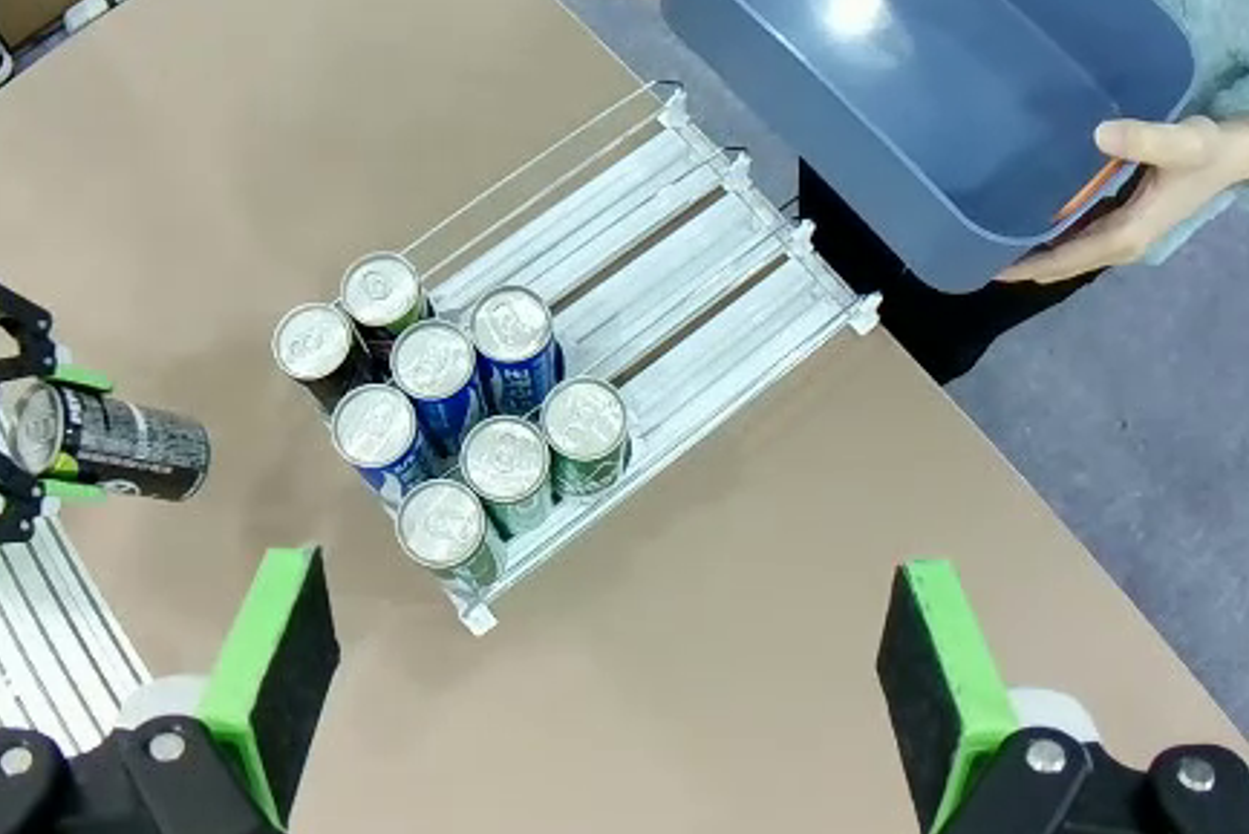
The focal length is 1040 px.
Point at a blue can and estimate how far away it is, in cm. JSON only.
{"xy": [512, 324], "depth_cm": 63.1}
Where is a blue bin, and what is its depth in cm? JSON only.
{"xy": [895, 4], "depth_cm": 62.9}
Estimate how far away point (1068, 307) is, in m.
1.761
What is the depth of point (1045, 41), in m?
0.604
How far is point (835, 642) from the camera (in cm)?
68.3
